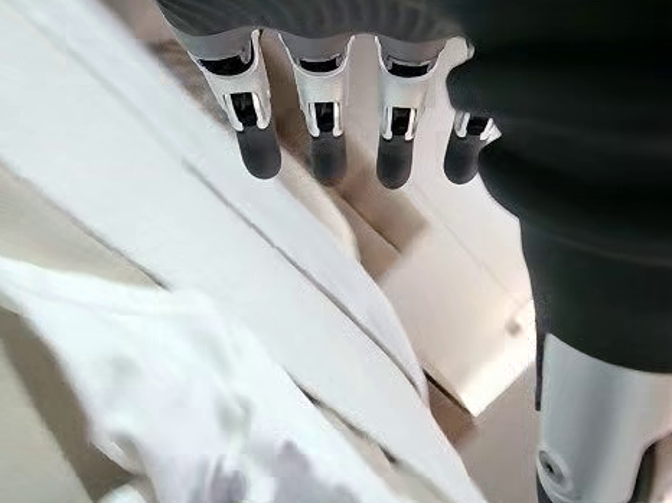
<question>At what distance from the camera does the point at [372, 19] appear in cm? Roughly is fine. Write numbers in words.</question>
<answer>nine centimetres</answer>
<question>how much further is the point at [586, 486] than the point at [542, 170] from the cam
[cm] Roughly is fine. Write numbers in words.</question>
<answer>five centimetres</answer>
<question>Looking at this photo, what's the depth of the point at [651, 254] in cm? Roughly is fine. Write numbers in words.</question>
<answer>six centimetres</answer>
<question>Let me check the distance from the point at [604, 300] to the point at [372, 19]. [cm] Roughly is fine. Write numbers in words.</question>
<answer>seven centimetres</answer>
<question>Judge whether the point at [604, 300] lies more than 3 centimetres away from the camera.</question>
<answer>yes</answer>
<question>i need the depth for the point at [264, 167]
[cm] Roughly is fine. Write numbers in words.</question>
<answer>seventeen centimetres</answer>
<question>How much is the distance from the point at [651, 254] to the point at [578, 229] in cm? Roughly is fine. Write numbers in words.</question>
<answer>one centimetre</answer>
<question>Distance, the point at [542, 170] to the point at [264, 167] in cm? Roughly is fine. Write numbers in words.</question>
<answer>twelve centimetres</answer>
